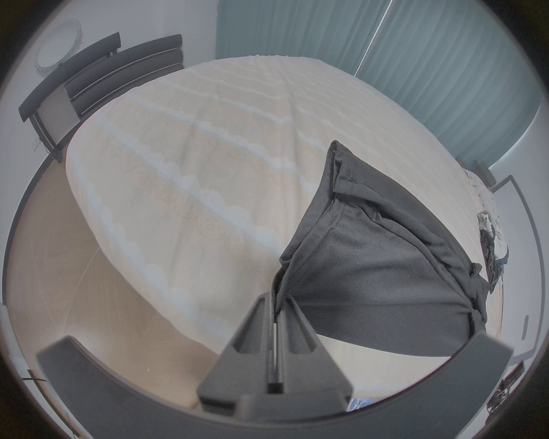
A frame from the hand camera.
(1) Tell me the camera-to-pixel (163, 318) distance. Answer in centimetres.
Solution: 7.8
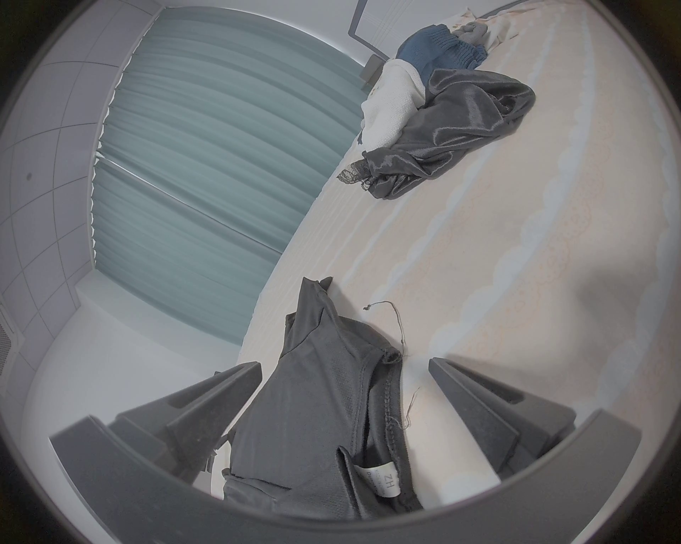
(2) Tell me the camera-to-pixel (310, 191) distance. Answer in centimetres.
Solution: 140.6
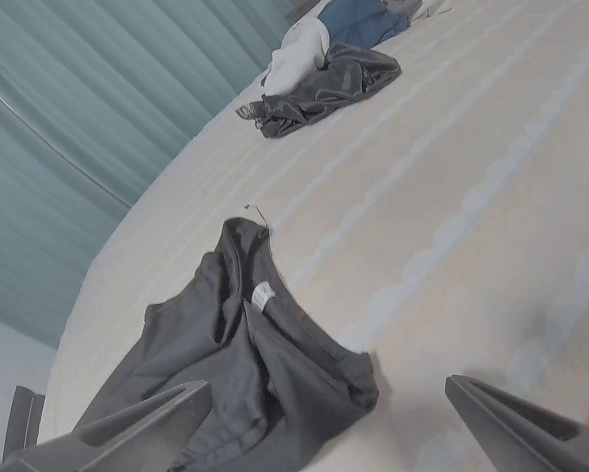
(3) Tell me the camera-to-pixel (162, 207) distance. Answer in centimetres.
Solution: 67.9
